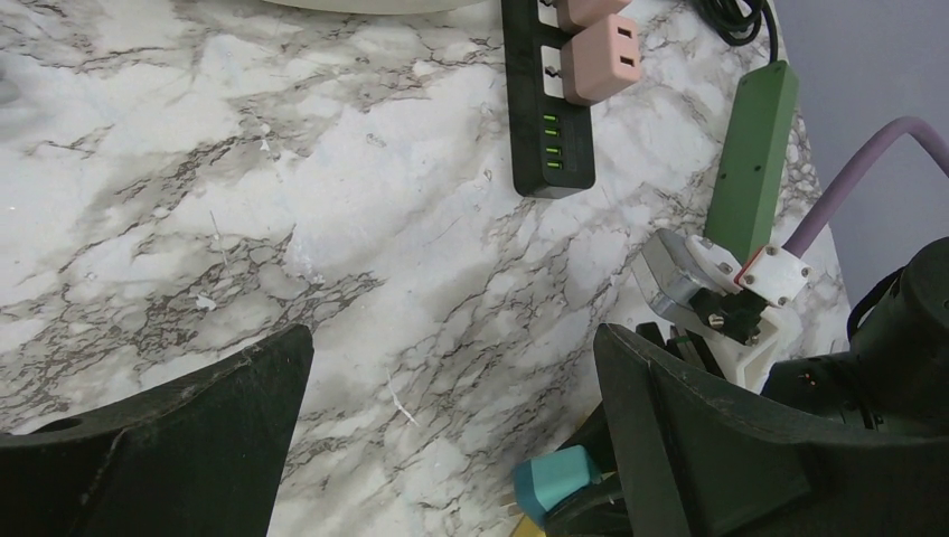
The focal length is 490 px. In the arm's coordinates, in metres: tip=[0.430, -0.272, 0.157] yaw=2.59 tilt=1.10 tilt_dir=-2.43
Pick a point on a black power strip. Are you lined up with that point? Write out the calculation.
Black power strip: at (552, 129)
Where the gripper would land if lowered straight down: (334, 338)
Gap right in the picture ≈ 0.128 m
Gap up in the picture ≈ 0.139 m
Picture right, in the arm's axes = (cos(yaw), sin(yaw)) = (cos(2.59), sin(2.59)) = (-0.852, 0.524)
Picture up, in the arm's axes = (-sin(yaw), cos(yaw)) = (-0.524, -0.852)
Move = gap right × picture right + gap up × picture up = 0.128 × (-0.852, 0.524) + 0.139 × (-0.524, -0.852) = (-0.182, -0.051) m
Target = tip + move = (0.430, -0.272) + (-0.182, -0.051) = (0.248, -0.323) m
Distance to move = √((-0.182)² + (-0.051)²) = 0.189 m
Lined up (within 0.02 m)? 0.189 ≥ 0.02, so no
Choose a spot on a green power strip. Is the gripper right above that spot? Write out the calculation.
Green power strip: at (740, 224)
Where the gripper would land if lowered straight down: (334, 338)
Gap right in the picture ≈ 0.337 m
Gap up in the picture ≈ 0.101 m
Picture right, in the arm's axes = (cos(yaw), sin(yaw)) = (cos(2.59), sin(2.59)) = (-0.852, 0.524)
Picture up, in the arm's axes = (-sin(yaw), cos(yaw)) = (-0.524, -0.852)
Move = gap right × picture right + gap up × picture up = 0.337 × (-0.852, 0.524) + 0.101 × (-0.524, -0.852) = (-0.340, 0.091) m
Target = tip + move = (0.430, -0.272) + (-0.340, 0.091) = (0.090, -0.181) m
Distance to move = √((-0.340)² + 0.091²) = 0.352 m
Lined up (within 0.02 m)? 0.352 ≥ 0.02, so no
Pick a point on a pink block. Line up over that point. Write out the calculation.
Pink block: at (601, 58)
Where the gripper would land if lowered straight down: (334, 338)
Gap right in the picture ≈ 0.134 m
Gap up in the picture ≈ 0.169 m
Picture right, in the arm's axes = (cos(yaw), sin(yaw)) = (cos(2.59), sin(2.59)) = (-0.852, 0.524)
Picture up, in the arm's axes = (-sin(yaw), cos(yaw)) = (-0.524, -0.852)
Move = gap right × picture right + gap up × picture up = 0.134 × (-0.852, 0.524) + 0.169 × (-0.524, -0.852) = (-0.203, -0.074) m
Target = tip + move = (0.430, -0.272) + (-0.203, -0.074) = (0.227, -0.346) m
Distance to move = √((-0.203)² + (-0.074)²) = 0.216 m
Lined up before moving (within 0.02 m)? 0.216 ≥ 0.02, so no
